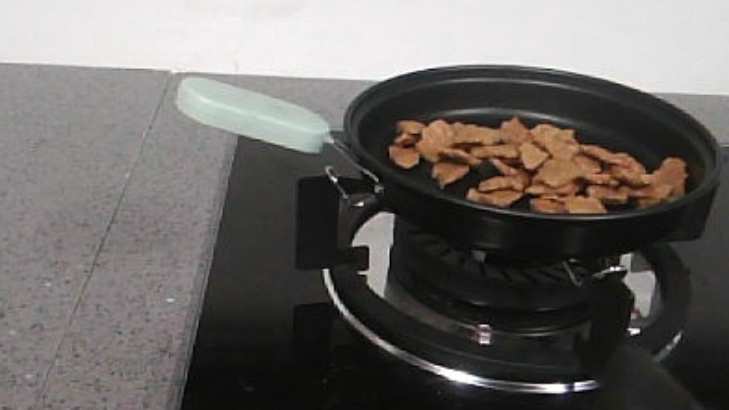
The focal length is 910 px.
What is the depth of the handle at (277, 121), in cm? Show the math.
Actual span ≈ 6.7 cm
Edge pixels: (177, 92), (333, 138)
Span in pixels = √((333 - 177)² + (138 - 92)²) = 163 px
Depth = focal length × actual span / span in pixels = 910 × 6.7 / 163 = 37.4 cm
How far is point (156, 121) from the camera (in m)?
0.619
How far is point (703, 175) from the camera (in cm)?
39.3
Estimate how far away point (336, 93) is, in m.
0.671
